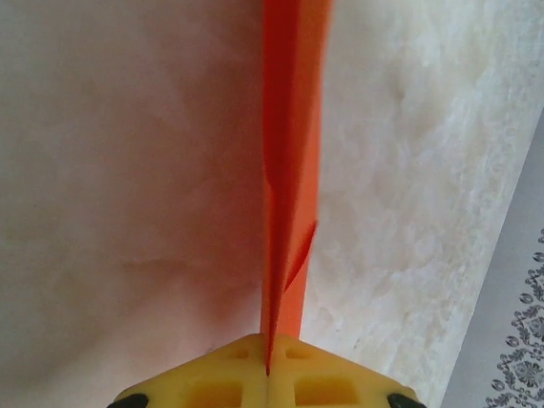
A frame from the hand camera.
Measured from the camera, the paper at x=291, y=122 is 13.0 cm away.
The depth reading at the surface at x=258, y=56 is 11.9 cm.
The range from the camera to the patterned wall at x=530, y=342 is 48.2 cm.
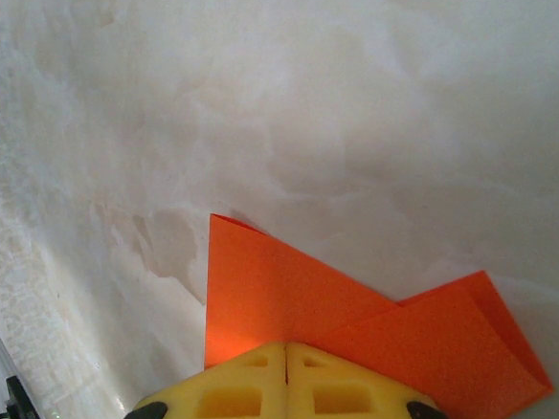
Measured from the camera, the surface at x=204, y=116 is 9.9 cm away.
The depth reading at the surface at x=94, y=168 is 15.7 cm.
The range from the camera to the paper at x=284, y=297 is 8.7 cm.
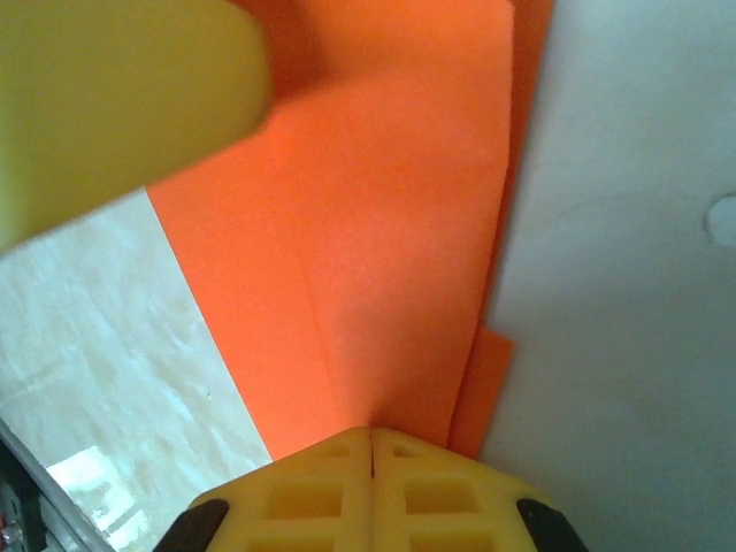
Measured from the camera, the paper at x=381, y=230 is 7.8 cm away.
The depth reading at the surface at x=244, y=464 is 12.6 cm.
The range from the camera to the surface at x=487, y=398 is 7.6 cm.
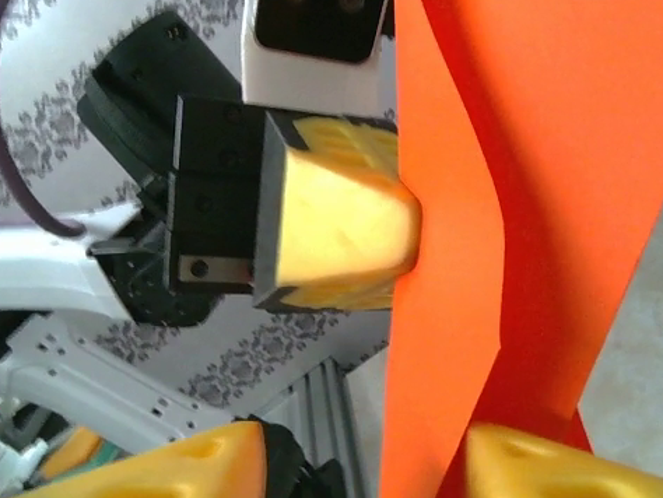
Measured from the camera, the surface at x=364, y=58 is 18.6 cm away.
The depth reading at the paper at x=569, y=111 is 8.1 cm.
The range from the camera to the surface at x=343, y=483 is 57.3 cm.
